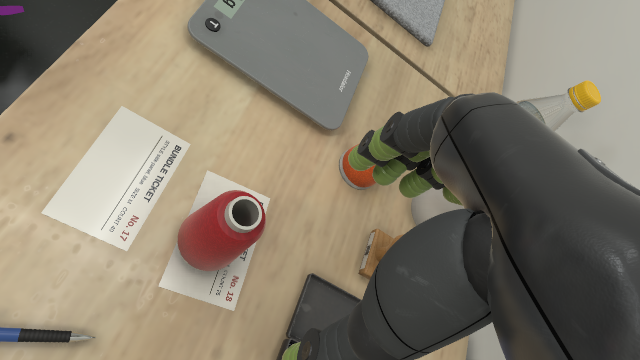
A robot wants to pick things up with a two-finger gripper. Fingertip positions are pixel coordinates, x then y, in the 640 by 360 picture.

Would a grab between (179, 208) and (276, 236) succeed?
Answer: Yes

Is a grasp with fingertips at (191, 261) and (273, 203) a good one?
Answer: Yes

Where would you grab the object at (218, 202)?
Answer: [[202, 192], [253, 259]]

